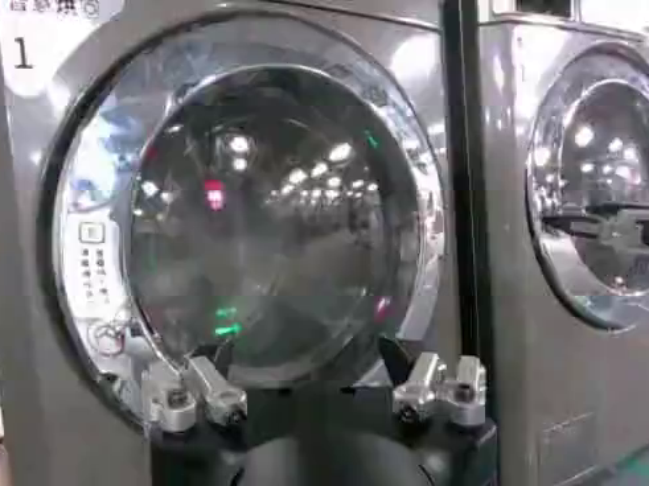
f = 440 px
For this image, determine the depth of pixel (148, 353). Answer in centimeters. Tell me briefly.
49.0 centimetres or so.

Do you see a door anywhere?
Yes.

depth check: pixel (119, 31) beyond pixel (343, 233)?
No.

